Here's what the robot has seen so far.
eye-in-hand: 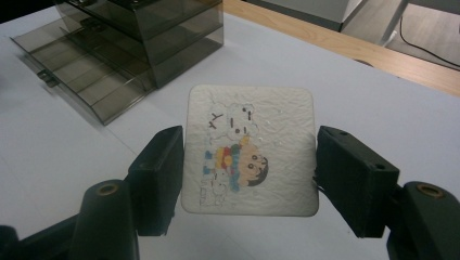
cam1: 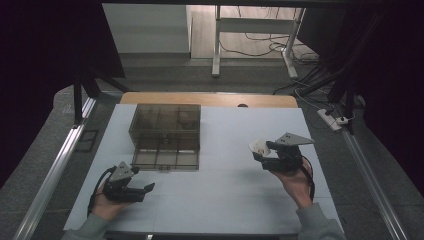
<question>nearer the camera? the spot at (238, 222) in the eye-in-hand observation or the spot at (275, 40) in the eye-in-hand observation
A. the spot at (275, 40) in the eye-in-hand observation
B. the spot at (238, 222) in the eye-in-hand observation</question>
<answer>B.</answer>
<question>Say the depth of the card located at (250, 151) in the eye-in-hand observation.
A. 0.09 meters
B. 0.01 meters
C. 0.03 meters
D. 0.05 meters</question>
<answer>A.</answer>
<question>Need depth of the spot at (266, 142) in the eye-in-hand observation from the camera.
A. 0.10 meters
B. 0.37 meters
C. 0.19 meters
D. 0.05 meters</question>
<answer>A.</answer>
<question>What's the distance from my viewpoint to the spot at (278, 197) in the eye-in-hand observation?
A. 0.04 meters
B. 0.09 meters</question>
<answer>B.</answer>
